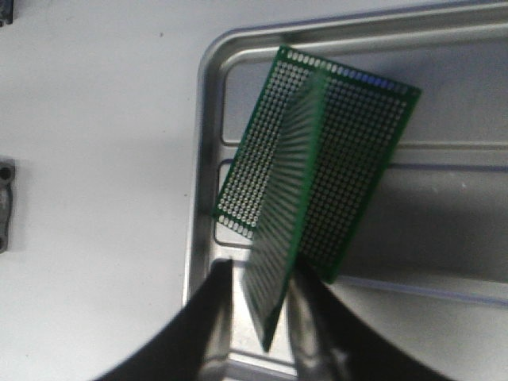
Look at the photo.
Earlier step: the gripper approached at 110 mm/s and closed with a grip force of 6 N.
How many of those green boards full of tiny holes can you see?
There are two of them.
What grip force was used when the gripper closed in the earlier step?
6 N
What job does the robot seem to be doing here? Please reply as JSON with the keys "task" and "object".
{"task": "moving a board into or out of a tray", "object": "green perforated board"}
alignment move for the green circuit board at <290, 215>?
Right 8mm, up 24mm
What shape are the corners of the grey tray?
The tray's corners are rounded.
